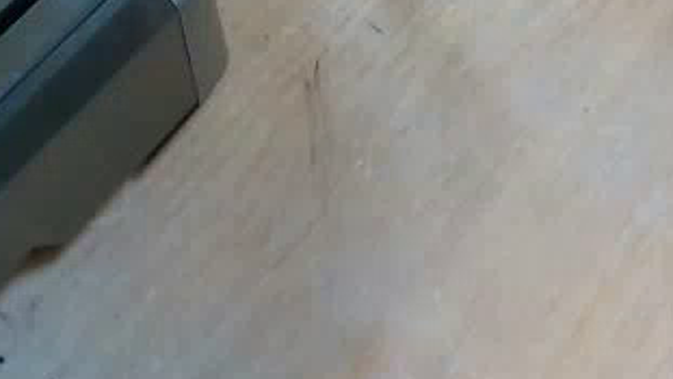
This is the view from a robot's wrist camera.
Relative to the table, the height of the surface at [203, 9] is 45 mm.
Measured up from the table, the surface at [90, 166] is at 29 mm.
